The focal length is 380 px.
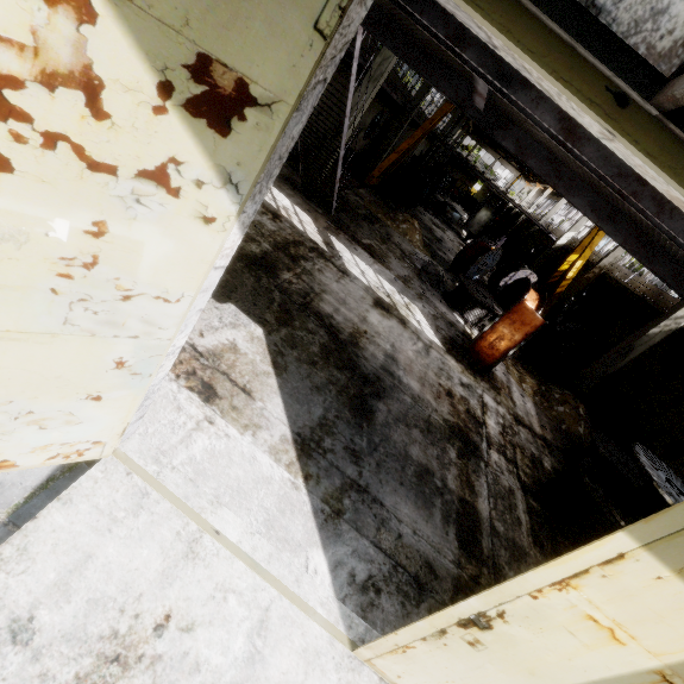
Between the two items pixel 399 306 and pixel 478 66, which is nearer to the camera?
pixel 478 66

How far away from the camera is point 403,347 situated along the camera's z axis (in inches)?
344

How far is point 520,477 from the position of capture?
7721 mm

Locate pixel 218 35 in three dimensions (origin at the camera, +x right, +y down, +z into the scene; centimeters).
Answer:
(-47, -117, 145)

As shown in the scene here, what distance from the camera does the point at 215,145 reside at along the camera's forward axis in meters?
1.75

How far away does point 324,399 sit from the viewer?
5.70m

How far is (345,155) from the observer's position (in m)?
19.3

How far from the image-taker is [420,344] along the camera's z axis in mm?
9472

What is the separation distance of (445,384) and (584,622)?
629 cm

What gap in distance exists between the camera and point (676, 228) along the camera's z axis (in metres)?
1.95

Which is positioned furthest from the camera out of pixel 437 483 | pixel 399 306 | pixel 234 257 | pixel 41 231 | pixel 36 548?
pixel 399 306

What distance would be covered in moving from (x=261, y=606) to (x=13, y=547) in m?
1.94

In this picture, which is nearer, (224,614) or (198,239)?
(198,239)

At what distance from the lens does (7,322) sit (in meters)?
1.90

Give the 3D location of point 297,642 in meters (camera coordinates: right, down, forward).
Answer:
(-0.38, 2.59, 3.24)

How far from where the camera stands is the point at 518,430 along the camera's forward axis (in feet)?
30.8

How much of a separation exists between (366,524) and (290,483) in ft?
3.54

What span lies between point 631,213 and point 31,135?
13.5 ft

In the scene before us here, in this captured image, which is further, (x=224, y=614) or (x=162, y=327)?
(x=224, y=614)

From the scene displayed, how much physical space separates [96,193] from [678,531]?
11.0ft

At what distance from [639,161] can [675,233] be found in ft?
1.81

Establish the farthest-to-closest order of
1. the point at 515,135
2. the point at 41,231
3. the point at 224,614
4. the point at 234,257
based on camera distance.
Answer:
the point at 234,257 > the point at 515,135 > the point at 224,614 > the point at 41,231

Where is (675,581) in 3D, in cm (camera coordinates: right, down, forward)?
(188, 135, 219)
